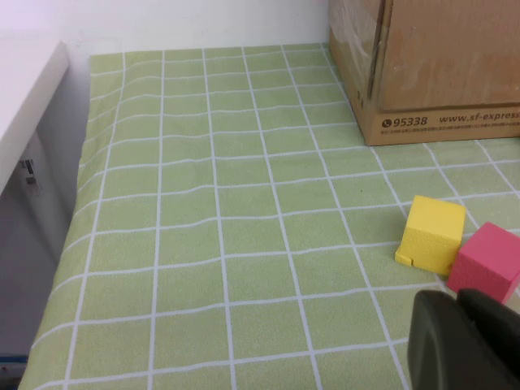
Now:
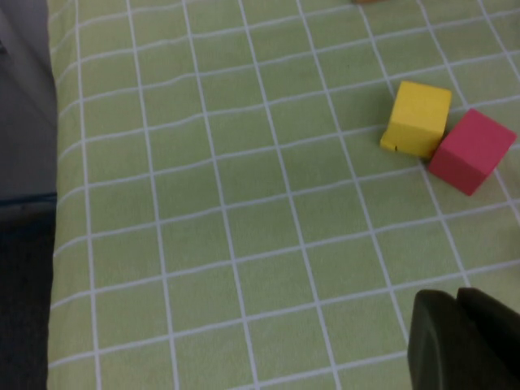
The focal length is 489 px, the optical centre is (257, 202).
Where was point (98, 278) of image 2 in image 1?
[76, 368]
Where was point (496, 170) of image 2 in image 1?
[519, 291]
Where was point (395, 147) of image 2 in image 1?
[411, 260]
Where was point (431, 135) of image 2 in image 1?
[447, 245]
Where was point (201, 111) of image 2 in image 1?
[215, 216]
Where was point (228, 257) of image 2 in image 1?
[226, 357]
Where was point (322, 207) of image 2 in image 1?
[335, 313]
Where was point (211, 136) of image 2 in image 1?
[222, 238]
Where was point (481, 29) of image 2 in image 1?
[488, 172]
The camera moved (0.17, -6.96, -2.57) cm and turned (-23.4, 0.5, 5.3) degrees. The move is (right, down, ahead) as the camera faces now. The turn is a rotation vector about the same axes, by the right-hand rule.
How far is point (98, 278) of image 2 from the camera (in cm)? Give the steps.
Same point in image 1: (76, 368)
Lens distortion: small
With the camera's turn undone = (76, 368) rotated by (23.4, -0.5, -5.3) degrees = (88, 178)
Shift in y = 178 − 278 = -100 px
Pixels from centre = 178 − 202 = -24 px
Depth = (focal length × move down − pixels from centre × move ahead) / shift = (489 × (-6.96) − (-24) × (-2.57)) / (-100) = (-3403.44 − 61.68) / (-100) = -3465.12 / (-100) = 34.7 cm
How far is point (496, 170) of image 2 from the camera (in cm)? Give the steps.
Same point in image 1: (519, 291)
Lens distortion: small
With the camera's turn undone = (519, 291) rotated by (23.4, -0.5, -5.3) degrees = (516, 63)
Shift in y = 63 − 170 = -107 px
Pixels from centre = 63 − 202 = -139 px
Depth = (focal length × move down − pixels from centre × move ahead) / shift = (489 × (-6.96) − (-139) × (-2.57)) / (-107) = (-3403.44 − 357.23) / (-107) = -3760.67 / (-107) = 35.1 cm
